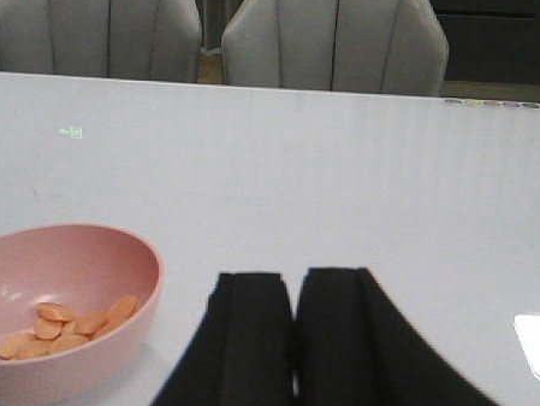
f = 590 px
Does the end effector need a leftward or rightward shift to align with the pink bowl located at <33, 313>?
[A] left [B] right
A

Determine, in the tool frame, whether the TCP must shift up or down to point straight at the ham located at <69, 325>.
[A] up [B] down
B

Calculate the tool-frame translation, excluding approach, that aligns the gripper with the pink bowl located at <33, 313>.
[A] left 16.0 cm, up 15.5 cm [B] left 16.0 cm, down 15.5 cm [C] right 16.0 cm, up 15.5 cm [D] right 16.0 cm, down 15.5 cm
B

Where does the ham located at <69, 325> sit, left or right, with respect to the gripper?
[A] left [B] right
A

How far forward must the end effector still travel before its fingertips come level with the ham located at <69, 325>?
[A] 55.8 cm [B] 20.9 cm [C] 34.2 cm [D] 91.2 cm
B

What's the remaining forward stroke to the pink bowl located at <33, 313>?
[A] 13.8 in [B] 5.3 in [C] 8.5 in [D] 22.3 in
C

